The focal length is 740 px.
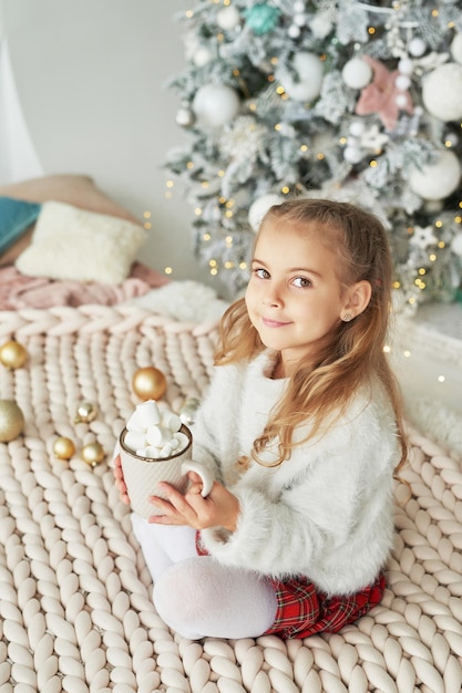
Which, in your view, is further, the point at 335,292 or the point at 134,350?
the point at 134,350

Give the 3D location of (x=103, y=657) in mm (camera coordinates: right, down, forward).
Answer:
(-171, 417, 986)

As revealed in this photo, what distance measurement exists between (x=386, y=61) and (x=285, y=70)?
31 cm

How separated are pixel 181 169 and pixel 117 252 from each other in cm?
32

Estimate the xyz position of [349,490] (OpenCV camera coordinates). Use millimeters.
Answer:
(152, 185, 942)

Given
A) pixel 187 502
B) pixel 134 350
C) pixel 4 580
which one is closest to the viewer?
pixel 187 502

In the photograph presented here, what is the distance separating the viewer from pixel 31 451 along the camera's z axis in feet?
4.48

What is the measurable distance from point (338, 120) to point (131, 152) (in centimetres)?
94

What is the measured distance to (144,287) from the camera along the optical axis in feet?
6.48

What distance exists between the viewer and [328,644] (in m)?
1.02

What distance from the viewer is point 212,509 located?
89 cm

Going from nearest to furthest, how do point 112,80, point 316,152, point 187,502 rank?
point 187,502
point 316,152
point 112,80

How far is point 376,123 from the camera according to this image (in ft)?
6.14

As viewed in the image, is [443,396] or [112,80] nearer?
[443,396]

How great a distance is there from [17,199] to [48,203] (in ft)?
0.31

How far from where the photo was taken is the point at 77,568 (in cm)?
112

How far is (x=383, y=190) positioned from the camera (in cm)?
189

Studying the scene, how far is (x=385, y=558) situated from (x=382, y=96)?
1.20 m

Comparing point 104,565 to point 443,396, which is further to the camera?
point 443,396

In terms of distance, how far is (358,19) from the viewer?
175 centimetres

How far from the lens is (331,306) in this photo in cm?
94

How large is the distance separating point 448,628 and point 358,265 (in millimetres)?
516

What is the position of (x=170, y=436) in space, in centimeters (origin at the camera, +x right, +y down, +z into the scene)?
(-8, 11, 92)
